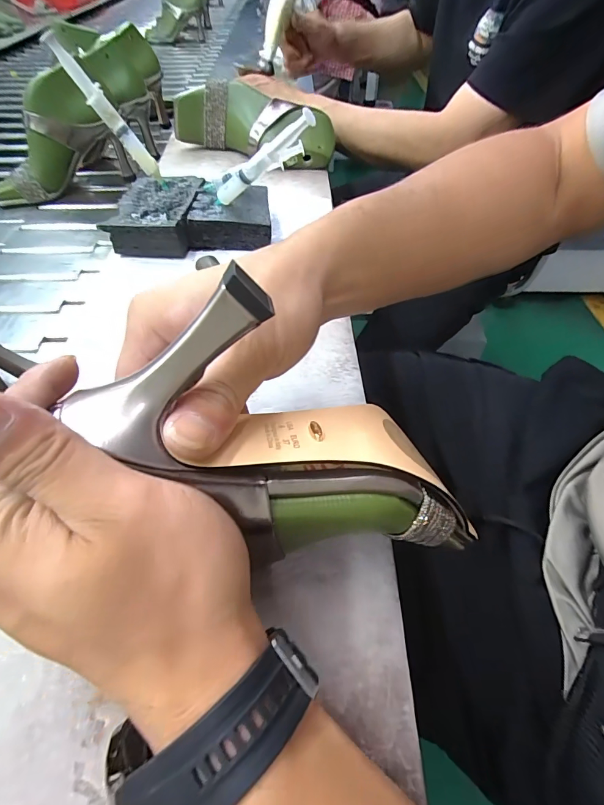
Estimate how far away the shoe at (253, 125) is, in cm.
57.1
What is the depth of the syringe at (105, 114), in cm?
41.3
